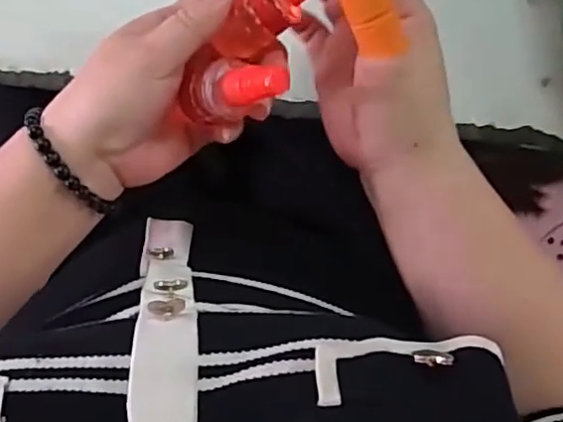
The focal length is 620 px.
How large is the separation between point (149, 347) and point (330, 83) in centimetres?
18.6

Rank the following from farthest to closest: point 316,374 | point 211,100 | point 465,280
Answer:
1. point 465,280
2. point 211,100
3. point 316,374

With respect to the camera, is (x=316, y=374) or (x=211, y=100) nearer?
(x=316, y=374)

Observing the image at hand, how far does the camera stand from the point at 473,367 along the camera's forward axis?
0.852 ft

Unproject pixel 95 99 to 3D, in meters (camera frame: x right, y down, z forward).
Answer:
(-0.093, -0.055, 0.301)

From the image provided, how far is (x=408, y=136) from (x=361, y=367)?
129 millimetres

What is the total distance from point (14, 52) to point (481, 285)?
0.329 m

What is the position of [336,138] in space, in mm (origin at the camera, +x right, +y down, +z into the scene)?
(29, -41, 362)

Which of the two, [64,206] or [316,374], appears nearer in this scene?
[316,374]

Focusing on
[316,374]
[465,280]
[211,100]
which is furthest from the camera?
[465,280]

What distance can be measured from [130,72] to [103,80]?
1.4 cm

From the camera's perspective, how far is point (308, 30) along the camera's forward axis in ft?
1.246

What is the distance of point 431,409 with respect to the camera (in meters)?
0.240

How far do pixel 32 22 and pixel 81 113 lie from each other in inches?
5.87

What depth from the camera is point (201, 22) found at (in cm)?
30.3

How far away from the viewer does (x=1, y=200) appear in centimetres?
30.7

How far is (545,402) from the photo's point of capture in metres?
0.345

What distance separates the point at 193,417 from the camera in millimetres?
241

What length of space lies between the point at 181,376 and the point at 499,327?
0.620ft

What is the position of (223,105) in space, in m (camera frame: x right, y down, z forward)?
(-0.030, -0.051, 0.308)

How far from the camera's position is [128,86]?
0.301 metres

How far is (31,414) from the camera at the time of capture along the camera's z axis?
22.8 centimetres

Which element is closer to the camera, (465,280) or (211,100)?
(211,100)
